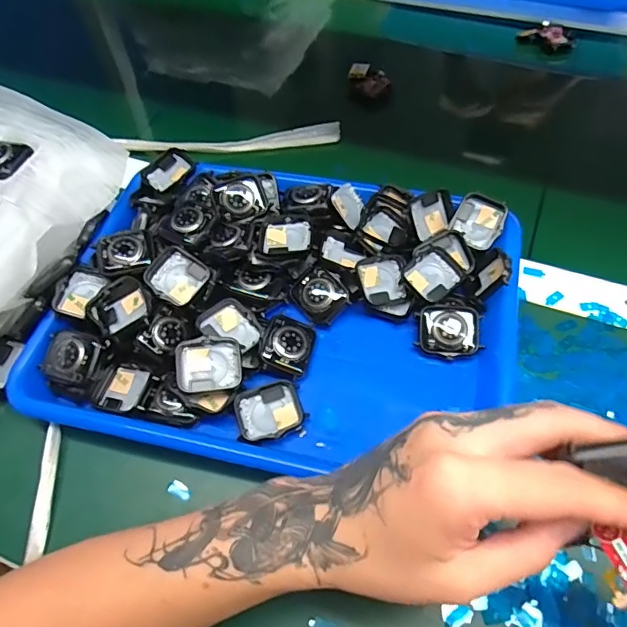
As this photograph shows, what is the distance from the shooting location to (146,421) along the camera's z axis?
0.32 metres

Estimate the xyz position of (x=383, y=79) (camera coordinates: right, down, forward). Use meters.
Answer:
(0.076, -0.252, 0.530)

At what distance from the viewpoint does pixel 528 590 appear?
0.889 ft

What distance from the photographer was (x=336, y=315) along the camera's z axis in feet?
1.20

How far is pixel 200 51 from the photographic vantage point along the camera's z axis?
89.3cm

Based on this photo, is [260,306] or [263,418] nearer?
[263,418]

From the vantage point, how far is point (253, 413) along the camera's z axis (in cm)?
33.4

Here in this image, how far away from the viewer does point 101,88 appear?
930 mm

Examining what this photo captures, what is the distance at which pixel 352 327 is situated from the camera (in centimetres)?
36.6

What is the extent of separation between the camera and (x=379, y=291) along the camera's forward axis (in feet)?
1.21

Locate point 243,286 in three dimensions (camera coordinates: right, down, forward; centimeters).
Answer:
(-5.2, -2.0, 36.7)

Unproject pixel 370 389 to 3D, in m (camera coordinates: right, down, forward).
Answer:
(0.041, 0.054, 0.345)

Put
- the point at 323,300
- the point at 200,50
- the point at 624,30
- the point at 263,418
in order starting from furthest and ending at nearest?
the point at 200,50
the point at 624,30
the point at 323,300
the point at 263,418

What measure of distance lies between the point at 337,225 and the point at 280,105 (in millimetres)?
867

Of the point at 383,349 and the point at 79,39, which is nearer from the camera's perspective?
the point at 383,349

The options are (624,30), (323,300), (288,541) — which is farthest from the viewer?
(624,30)

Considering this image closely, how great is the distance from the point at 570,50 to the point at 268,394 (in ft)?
1.76

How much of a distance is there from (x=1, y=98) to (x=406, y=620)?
0.48 meters

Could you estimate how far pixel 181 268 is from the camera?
366 millimetres

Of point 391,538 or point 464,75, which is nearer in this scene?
point 391,538

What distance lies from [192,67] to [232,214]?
2.106 ft

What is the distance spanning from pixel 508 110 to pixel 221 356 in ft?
2.36

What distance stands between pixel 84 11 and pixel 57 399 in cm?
77.8
